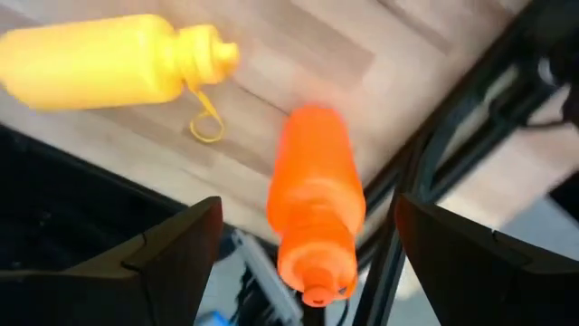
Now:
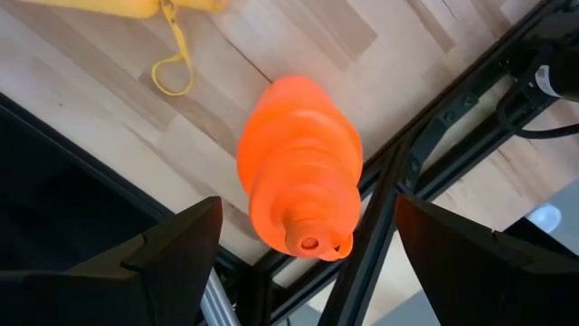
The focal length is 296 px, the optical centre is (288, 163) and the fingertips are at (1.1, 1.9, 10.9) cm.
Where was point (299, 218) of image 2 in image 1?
[313, 283]
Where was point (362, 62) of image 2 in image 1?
[366, 82]
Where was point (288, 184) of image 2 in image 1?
[303, 257]
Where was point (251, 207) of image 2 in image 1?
[279, 266]
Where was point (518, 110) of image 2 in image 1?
[525, 101]
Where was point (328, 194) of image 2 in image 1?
[333, 262]
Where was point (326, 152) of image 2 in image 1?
[331, 227]
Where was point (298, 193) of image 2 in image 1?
[312, 263]
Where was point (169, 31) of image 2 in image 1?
[195, 97]
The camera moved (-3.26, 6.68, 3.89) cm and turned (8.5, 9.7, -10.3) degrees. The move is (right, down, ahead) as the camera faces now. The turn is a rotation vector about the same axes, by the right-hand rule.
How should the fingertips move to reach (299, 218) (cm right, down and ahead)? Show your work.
In image 1: (313, 283)
Lens distortion: small
With the camera's turn undone = (313, 283) rotated by (-8.5, -9.7, 10.3) degrees = (235, 337)
Shift in y = 337 − 218 = 119 px
Pixels from centre = 337 − 163 = 174 px
Depth = (focal length × move down − pixels from centre × move ahead) ÷ shift = (296 × 6.68 − 174 × 3.89) ÷ 119 = (1977.28 − 676.86) ÷ 119 = 1300.42 ÷ 119 = 10.9 cm
Right of the camera = (x − centre x) × depth ÷ focal length = (299 − 288) × 10.9 ÷ 296 = 0.4 cm
Down from the camera = (y − centre y) × depth ÷ focal length = (218 − 163) × 10.9 ÷ 296 = 2.0 cm
Offset = (right, down, depth) − fingertips = (0.4, 2.0, 10.9) − (1.1, 1.9, 10.9) = (-0.7, 0.1, 0.0) cm
Is that point where the fingertips would close? yes
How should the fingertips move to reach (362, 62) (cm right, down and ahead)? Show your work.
In image 1: (366, 82)
Lens distortion: small
With the camera's turn undone = (366, 82) rotated by (-8.5, -9.7, 10.3) degrees = (322, 139)
Shift in y = 139 − 62 = 77 px
Pixels from centre = 139 − 163 = -24 px
Depth = (focal length × move down − pixels from centre × move ahead) ÷ shift = (296 × 6.68 − (-24) × 3.89) ÷ 77 = (1977.28 − (-93.36)) ÷ 77 = 2070.64 ÷ 77 = 26.9 cm
Right of the camera = (x − centre x) × depth ÷ focal length = (362 − 288) × 26.9 ÷ 296 = 6.7 cm
Down from the camera = (y − centre y) × depth ÷ focal length = (62 − 163) × 26.9 ÷ 296 = -9.2 cm
Offset = (right, down, depth) − fingertips = (6.7, -9.2, 26.9) − (1.1, 1.9, 10.9) = (5.6, -11.1, 16.0) cm
Is that point where the fingertips would close? no
